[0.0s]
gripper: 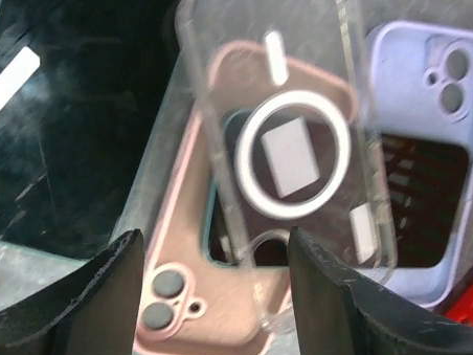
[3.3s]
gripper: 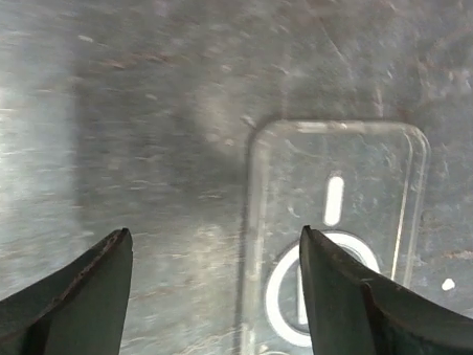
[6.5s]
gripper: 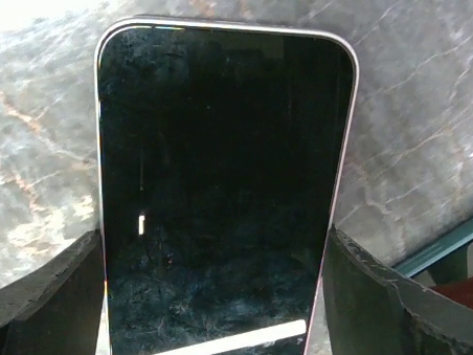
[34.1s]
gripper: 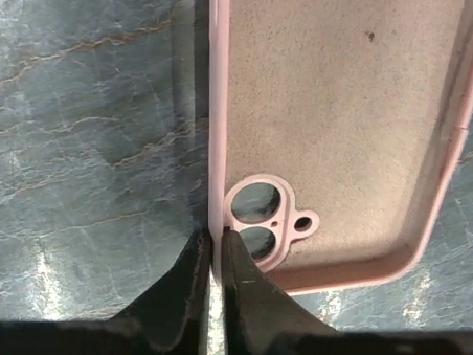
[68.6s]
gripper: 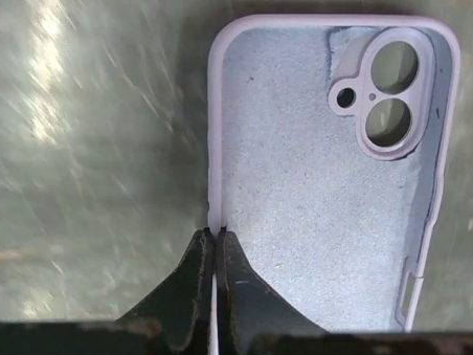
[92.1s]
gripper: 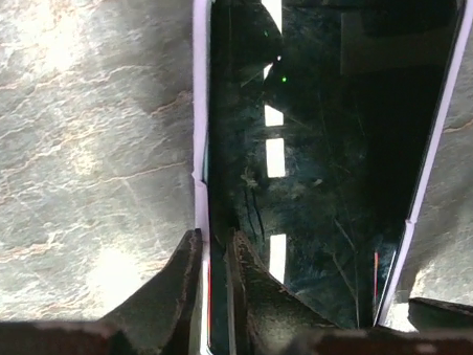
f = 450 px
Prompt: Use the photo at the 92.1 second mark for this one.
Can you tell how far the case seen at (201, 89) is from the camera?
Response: 13.5 cm

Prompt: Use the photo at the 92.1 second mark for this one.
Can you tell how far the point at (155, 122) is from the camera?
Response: 14.0 cm

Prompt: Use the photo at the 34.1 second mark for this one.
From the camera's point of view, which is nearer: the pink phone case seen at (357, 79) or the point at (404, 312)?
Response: the pink phone case seen at (357, 79)

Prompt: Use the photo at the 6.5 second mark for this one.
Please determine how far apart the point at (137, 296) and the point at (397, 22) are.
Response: 11.5 cm

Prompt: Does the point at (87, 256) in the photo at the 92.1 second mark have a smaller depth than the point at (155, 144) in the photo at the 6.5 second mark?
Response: no

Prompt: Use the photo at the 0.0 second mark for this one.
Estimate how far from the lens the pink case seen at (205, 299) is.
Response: 22.3 cm

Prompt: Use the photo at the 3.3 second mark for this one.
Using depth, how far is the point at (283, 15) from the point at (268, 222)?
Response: 8.2 cm

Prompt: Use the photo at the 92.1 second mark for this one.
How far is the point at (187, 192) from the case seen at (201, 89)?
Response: 3.7 cm

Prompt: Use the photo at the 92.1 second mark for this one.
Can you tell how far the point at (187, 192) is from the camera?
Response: 15.4 cm

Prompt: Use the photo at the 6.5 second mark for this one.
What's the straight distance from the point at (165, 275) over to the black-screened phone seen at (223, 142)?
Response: 4.8 cm

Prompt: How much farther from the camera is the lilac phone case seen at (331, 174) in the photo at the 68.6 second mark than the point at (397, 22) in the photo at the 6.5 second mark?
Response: 3.1 cm

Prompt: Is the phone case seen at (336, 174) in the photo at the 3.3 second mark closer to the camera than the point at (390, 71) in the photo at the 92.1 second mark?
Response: no

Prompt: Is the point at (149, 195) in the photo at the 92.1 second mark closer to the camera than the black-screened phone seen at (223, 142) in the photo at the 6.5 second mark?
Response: no

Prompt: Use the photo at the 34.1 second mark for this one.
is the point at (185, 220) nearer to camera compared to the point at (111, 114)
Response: no

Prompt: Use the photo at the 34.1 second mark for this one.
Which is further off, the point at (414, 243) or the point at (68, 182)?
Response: the point at (414, 243)

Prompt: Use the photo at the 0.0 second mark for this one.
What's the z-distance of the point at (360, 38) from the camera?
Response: 22.3 cm

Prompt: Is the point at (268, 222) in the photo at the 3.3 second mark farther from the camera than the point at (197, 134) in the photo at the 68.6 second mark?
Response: yes

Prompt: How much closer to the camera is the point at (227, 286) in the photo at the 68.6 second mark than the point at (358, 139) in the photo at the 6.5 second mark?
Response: 4.4 cm

